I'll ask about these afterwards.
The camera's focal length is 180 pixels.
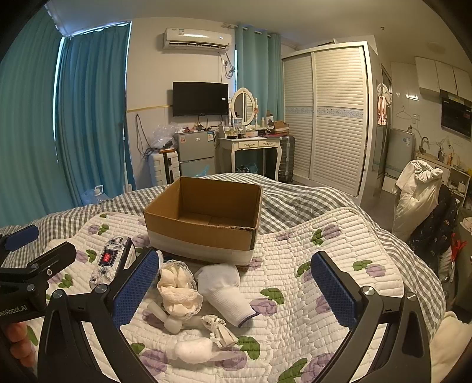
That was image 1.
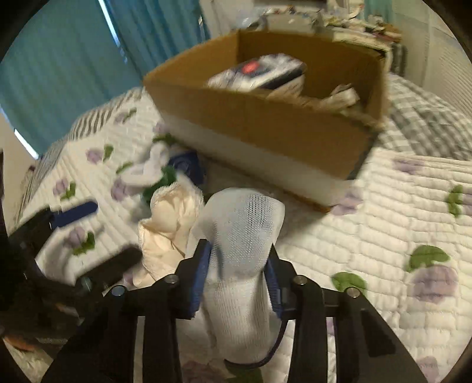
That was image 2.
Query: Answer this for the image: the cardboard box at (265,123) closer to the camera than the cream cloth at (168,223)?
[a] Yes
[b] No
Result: [a] Yes
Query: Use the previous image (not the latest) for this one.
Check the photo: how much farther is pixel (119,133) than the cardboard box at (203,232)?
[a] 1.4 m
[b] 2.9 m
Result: [a] 1.4 m
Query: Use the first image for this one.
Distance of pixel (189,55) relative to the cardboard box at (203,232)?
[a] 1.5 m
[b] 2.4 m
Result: [b] 2.4 m
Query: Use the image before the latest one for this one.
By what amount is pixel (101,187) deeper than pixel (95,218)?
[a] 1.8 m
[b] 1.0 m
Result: [b] 1.0 m
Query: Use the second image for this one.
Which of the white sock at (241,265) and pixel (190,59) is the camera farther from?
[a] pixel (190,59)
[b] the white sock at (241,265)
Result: [a] pixel (190,59)
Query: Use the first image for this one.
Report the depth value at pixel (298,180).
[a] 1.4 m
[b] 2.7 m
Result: [b] 2.7 m
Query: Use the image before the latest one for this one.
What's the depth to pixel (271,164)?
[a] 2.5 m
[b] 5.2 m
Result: [a] 2.5 m
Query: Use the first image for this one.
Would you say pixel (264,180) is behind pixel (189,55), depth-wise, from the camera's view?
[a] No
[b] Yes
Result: [a] No
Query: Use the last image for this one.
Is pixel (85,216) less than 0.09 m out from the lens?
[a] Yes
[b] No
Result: [b] No
